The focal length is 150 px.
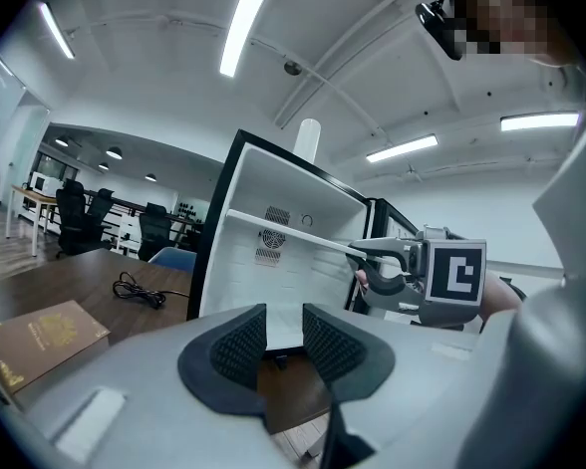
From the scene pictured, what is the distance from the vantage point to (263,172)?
32.8 cm

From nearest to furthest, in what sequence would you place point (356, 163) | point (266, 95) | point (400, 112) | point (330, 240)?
point (330, 240) < point (400, 112) < point (266, 95) < point (356, 163)

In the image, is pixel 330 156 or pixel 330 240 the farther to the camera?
pixel 330 156

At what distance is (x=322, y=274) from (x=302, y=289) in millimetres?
118

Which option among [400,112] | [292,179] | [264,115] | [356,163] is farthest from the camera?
[356,163]

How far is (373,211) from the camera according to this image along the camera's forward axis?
0.404m

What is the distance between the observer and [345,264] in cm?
42.5

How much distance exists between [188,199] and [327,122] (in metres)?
3.199

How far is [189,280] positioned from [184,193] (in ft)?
9.602

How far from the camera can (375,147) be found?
2.503 meters

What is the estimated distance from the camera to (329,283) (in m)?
0.458

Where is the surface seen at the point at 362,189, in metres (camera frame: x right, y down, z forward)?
(1.938, -1.245, 3.922)

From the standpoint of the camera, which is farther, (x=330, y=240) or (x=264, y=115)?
(x=264, y=115)

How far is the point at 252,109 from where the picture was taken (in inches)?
90.80

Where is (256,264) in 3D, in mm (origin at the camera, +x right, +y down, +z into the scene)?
(-117, 97, 472)

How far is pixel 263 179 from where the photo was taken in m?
0.364

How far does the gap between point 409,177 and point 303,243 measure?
353.4 centimetres

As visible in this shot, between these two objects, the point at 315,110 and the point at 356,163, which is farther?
the point at 356,163

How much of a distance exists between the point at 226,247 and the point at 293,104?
2.802 m

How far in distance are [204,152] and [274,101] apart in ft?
4.964

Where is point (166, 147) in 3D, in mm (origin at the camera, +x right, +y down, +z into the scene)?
(-2155, -1502, 1880)

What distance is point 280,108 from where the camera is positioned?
2.241 m

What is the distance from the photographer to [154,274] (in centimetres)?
50.3
